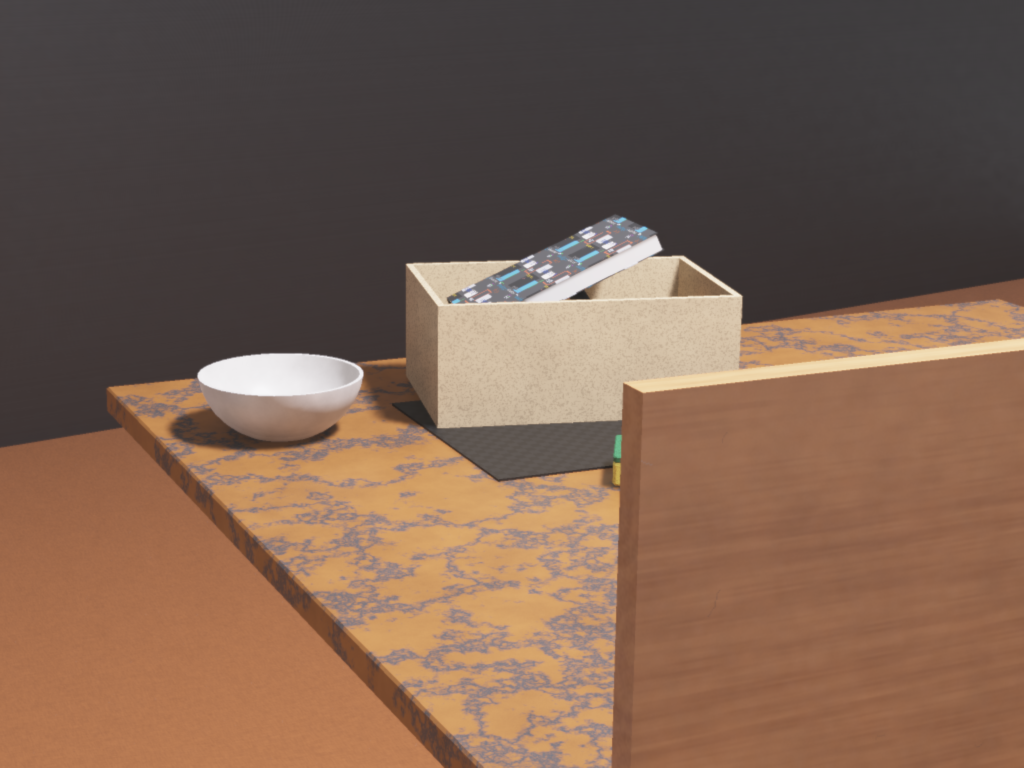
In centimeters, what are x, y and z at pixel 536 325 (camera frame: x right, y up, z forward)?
(2.3, 5.6, 184.6)

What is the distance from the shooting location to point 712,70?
577.4cm

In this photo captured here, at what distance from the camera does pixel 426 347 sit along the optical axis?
1900mm

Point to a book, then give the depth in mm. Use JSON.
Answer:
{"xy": [567, 265], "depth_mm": 1912}

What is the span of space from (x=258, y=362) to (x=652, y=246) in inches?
15.85

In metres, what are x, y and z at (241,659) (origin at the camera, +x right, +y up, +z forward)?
(-0.487, -0.496, 3.480)

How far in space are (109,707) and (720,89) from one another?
3192mm

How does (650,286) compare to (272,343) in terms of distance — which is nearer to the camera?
(650,286)

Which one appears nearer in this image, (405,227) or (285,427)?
(285,427)

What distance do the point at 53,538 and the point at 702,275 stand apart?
8.009 ft

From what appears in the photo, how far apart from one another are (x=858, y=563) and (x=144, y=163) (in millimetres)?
3977

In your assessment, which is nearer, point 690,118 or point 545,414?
point 545,414

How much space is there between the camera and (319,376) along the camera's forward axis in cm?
189.4

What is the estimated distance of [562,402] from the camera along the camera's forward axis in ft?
6.140

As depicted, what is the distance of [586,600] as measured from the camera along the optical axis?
143.1cm

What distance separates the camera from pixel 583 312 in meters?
1.852

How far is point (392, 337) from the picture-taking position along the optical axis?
5.309 meters

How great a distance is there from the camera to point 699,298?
6.144ft
